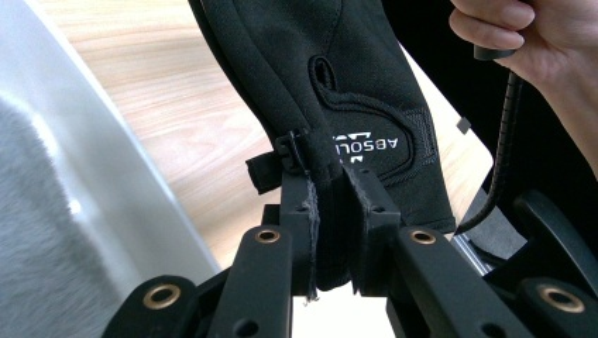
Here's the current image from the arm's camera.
(1) I want to know how far pixel x=433, y=221 is from the camera. Use metres.
Solution: 0.143m
(2) Now find how far pixel x=480, y=171 is from pixel x=275, y=158. Use metres.
Solution: 0.497m
(3) Could you estimate how far the glove @ x=367, y=90 is from the camera? Use metres.
Solution: 0.116m
(4) how far away is pixel x=480, y=171 from the camera in this shot
Use metres.
Solution: 0.494m
(5) For this image, determine the depth of pixel x=98, y=200. Use metres.
Solution: 0.196m
